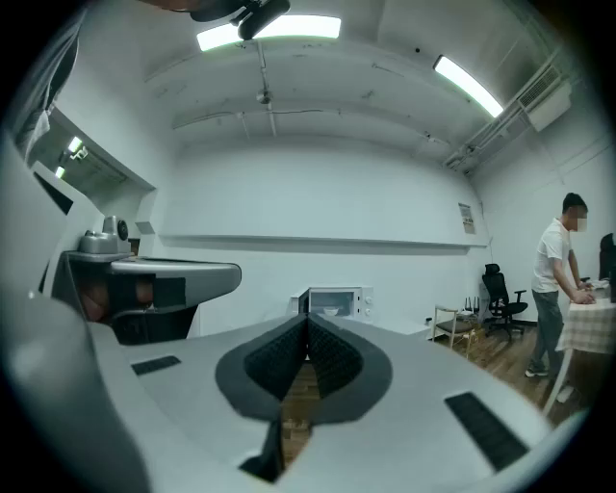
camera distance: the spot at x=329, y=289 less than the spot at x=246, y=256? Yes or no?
yes
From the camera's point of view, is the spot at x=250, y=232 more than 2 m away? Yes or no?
no
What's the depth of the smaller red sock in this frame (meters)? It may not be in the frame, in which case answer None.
None
